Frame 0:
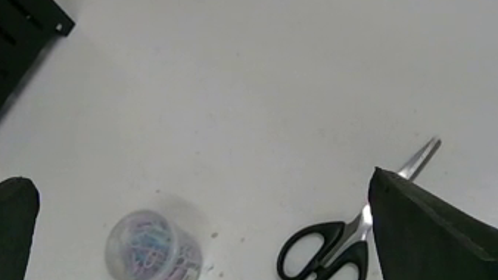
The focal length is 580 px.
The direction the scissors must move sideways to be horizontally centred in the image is left.
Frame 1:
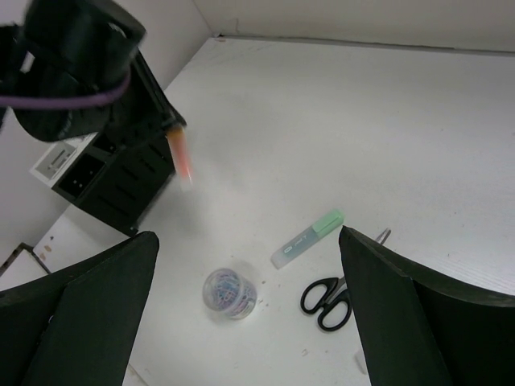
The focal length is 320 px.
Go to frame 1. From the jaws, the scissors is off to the right as seen in the photo.
